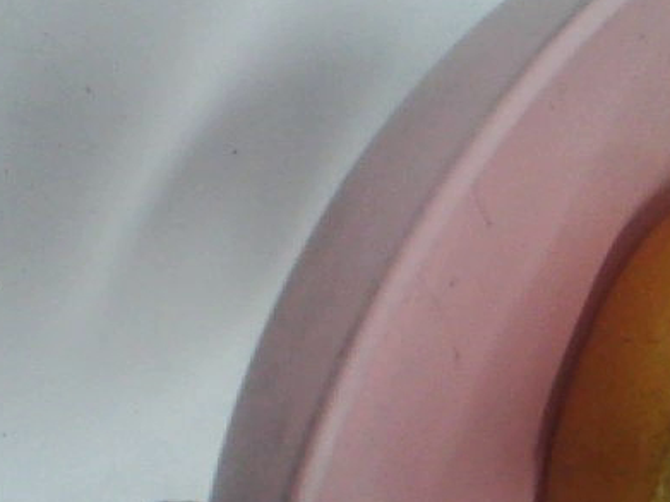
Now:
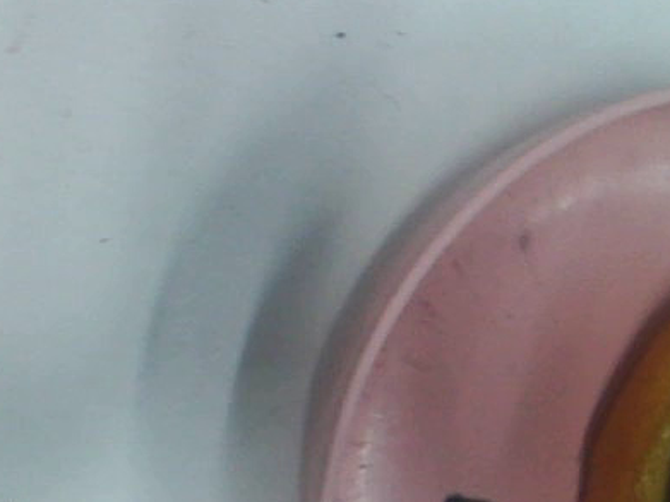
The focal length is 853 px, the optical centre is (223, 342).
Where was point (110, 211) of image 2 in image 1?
out of view
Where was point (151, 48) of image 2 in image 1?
out of view
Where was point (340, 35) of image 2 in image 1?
out of view
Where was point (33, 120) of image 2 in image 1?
out of view
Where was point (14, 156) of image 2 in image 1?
out of view
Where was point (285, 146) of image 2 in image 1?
out of view
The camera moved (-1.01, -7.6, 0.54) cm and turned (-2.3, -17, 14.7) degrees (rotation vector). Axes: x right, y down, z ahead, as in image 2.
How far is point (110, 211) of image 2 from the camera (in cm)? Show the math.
In image 1: out of view, so can't triangulate
Estimated depth: about 18.4 cm
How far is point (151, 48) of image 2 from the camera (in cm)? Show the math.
In image 1: out of view, so can't triangulate
Estimated depth: about 18.0 cm
